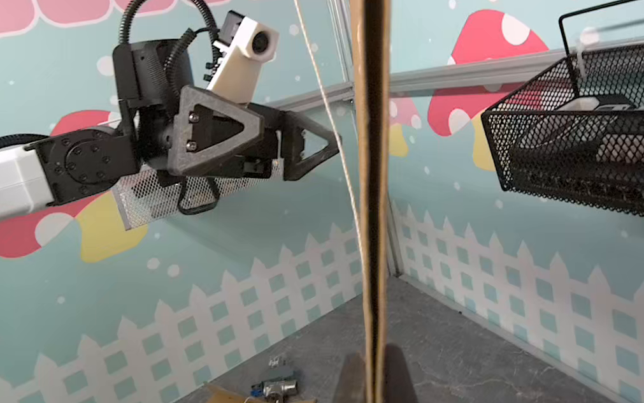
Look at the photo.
Q1. Tell me the distance from the camera to pixel [107, 314]. [cm]
A1. 81.5 cm.

Q2. Please report the distance between the lens and pixel [78, 271]. [cm]
A2. 78.4 cm.

Q3. Could you estimate how far pixel [588, 271] is from the camera (cm)?
A3. 56.3 cm.

Q4. Is pixel [267, 358] out past 40 cm from the camera? Reply YES or NO.
A4. YES.

